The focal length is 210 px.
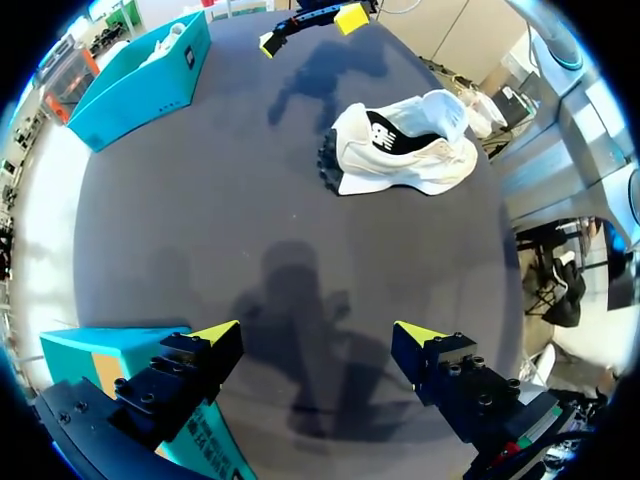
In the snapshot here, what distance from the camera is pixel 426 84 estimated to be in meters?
0.387

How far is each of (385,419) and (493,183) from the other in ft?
1.706

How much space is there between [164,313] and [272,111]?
1.198 ft

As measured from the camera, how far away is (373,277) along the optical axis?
0.900 ft

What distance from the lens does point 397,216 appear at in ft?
0.968

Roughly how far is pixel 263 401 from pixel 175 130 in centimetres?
47.2

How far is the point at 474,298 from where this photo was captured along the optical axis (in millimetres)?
288

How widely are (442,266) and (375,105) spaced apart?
1.052 feet

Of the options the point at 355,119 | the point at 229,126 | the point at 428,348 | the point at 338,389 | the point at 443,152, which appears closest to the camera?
the point at 428,348

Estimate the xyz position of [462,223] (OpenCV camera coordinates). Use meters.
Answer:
(0.254, -0.037, 0.310)

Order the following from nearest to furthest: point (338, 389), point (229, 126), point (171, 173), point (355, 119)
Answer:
point (355, 119) → point (338, 389) → point (171, 173) → point (229, 126)

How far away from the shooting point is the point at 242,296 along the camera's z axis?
25.1 centimetres

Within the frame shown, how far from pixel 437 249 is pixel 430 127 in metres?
0.191

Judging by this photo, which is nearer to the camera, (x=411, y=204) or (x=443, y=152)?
(x=443, y=152)

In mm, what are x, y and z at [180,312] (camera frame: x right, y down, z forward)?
(-189, 93, 235)

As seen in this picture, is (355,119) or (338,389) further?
(338,389)

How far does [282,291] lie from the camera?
25.8 centimetres

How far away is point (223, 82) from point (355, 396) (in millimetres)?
617

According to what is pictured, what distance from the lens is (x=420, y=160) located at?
0.220 meters

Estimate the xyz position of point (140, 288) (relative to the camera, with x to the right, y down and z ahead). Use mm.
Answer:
(-270, 67, 231)

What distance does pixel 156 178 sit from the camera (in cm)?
26.4

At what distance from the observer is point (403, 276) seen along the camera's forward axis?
0.917ft

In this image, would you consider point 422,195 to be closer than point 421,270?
No
